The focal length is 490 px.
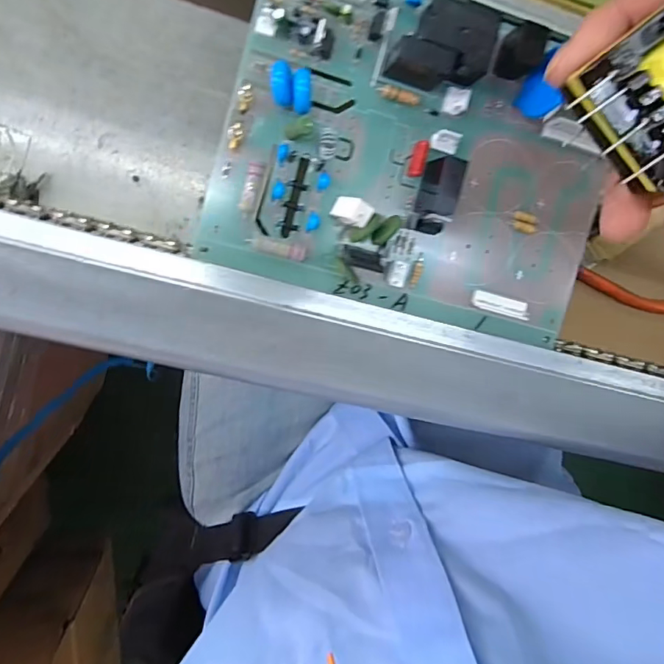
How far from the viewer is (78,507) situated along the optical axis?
982mm

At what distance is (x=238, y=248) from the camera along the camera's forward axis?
0.700ft

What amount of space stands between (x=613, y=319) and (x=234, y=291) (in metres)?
0.345

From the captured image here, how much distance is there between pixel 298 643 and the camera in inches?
8.91

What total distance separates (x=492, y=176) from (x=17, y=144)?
0.906 feet

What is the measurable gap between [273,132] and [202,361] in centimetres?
10.6

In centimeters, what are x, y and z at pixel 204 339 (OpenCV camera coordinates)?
(-5.5, 0.2, 21.0)

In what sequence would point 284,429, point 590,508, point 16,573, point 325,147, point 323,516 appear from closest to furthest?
point 325,147 → point 590,508 → point 323,516 → point 284,429 → point 16,573

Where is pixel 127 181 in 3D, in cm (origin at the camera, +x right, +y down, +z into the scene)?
(-13.0, -9.6, 29.4)

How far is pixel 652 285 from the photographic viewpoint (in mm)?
408

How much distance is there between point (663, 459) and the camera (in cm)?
27.2

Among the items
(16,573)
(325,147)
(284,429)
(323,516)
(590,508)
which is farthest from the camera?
(16,573)

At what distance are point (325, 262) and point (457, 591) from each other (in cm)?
14.9

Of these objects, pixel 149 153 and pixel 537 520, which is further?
pixel 149 153

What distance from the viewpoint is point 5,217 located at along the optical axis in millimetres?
197

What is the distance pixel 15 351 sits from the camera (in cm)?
47.5

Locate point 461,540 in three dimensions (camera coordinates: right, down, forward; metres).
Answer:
(0.059, 0.094, 0.241)

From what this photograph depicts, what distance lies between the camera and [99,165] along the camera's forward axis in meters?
0.288

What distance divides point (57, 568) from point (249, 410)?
0.802 metres

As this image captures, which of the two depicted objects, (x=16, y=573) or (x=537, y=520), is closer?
(x=537, y=520)

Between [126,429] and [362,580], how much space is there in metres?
0.925

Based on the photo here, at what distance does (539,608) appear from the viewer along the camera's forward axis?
0.702 ft

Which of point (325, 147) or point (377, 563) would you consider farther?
point (377, 563)
